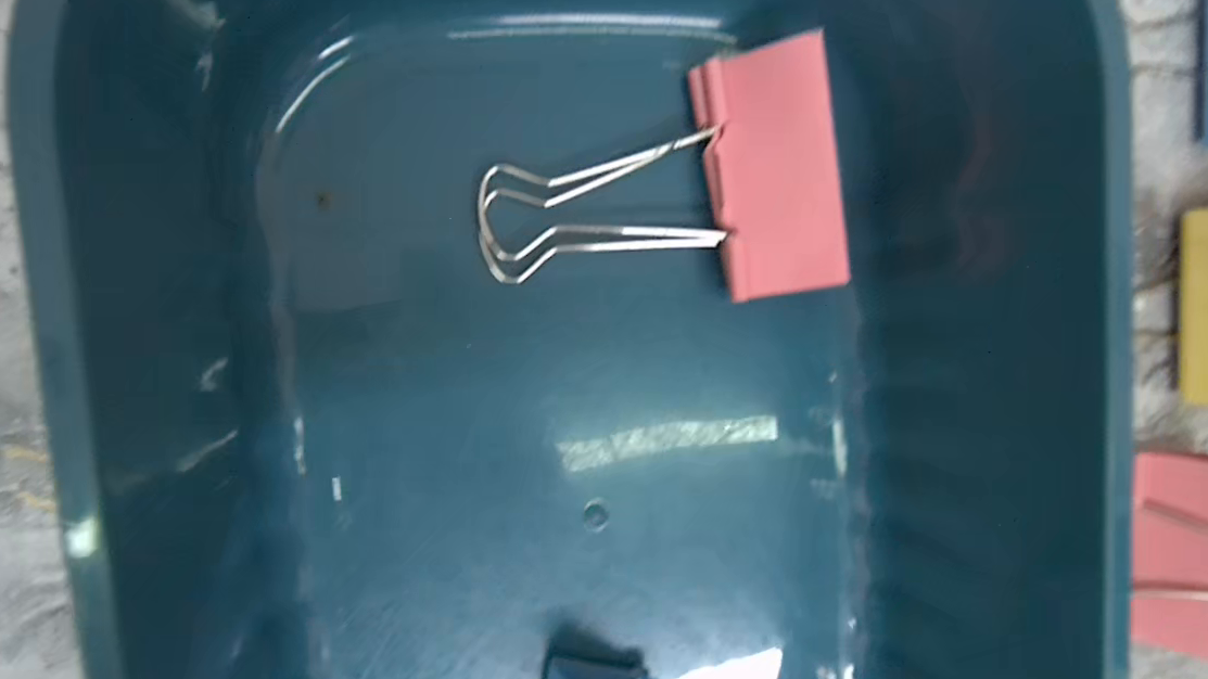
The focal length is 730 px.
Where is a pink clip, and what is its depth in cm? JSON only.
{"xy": [773, 169], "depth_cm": 15.4}
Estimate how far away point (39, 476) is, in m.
0.15
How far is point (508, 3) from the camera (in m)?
0.15
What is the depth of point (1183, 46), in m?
0.19
